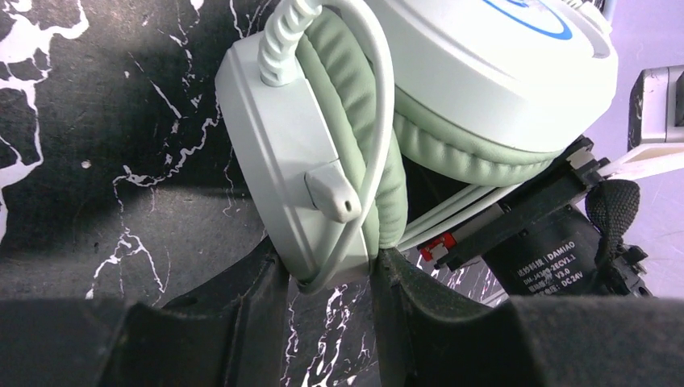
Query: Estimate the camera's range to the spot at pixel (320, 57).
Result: 0.106 metres
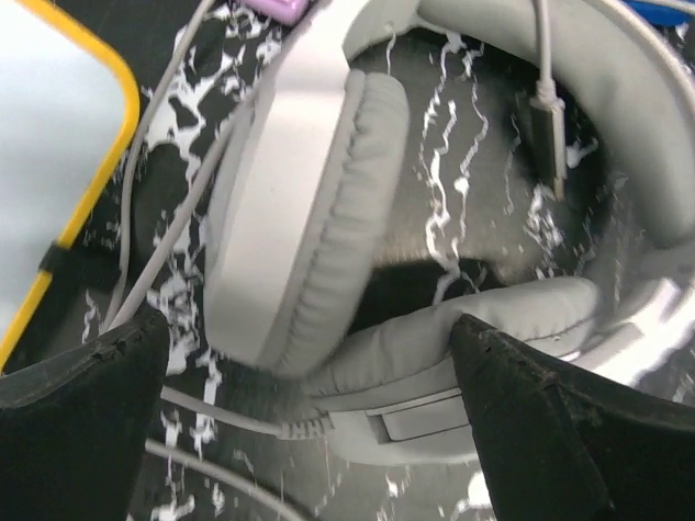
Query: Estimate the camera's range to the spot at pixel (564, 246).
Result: 0.243 metres
